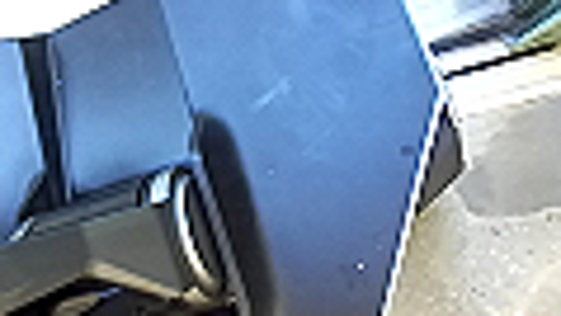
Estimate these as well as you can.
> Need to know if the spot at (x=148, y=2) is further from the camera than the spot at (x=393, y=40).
Yes
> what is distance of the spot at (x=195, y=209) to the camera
Estimated at 14.7 inches.
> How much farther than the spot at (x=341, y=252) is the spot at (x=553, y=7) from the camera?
The spot at (x=553, y=7) sits 9.7 inches further back.
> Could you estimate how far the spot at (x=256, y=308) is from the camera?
The camera is 15.3 inches from the spot at (x=256, y=308).
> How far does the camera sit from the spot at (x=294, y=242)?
Depth: 15.6 inches.
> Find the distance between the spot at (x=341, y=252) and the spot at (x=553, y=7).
My estimate is 19.8 inches.
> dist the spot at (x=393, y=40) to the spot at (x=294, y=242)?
I get 8.2 inches.
